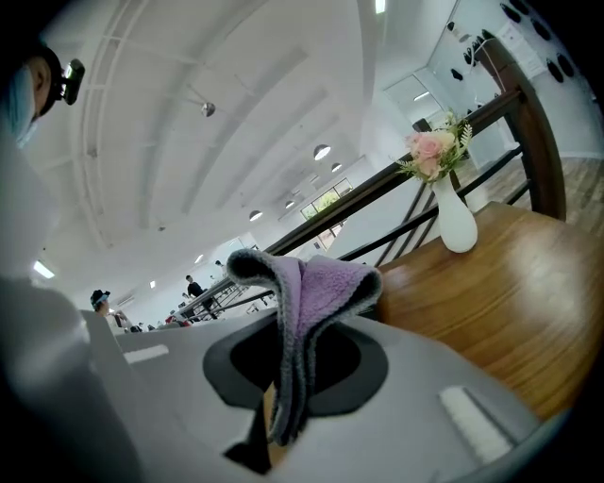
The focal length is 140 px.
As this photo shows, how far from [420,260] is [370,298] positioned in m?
0.525

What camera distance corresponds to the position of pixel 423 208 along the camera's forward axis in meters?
1.531

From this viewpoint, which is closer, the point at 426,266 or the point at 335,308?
the point at 335,308

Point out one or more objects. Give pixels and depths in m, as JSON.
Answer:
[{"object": "cloth", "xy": [316, 289], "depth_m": 0.084}]

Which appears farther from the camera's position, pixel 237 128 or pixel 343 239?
pixel 237 128

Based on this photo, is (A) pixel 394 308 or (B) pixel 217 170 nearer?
(A) pixel 394 308

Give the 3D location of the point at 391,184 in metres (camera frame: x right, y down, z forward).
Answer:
(0.366, -0.226, 0.498)

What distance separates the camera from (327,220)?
0.638 m

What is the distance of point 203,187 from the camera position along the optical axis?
13.832 ft

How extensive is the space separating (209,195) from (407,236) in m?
5.993

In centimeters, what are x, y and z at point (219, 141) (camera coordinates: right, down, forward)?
(-217.4, -268.7, 310.3)

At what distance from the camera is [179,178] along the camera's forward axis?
3.281 metres

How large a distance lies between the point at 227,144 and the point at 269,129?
126.6cm

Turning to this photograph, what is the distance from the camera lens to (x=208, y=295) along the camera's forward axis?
4.540 ft

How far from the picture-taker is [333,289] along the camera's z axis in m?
0.078

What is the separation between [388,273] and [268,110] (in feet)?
14.363

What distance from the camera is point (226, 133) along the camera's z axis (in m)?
3.001

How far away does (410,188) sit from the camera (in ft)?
5.379
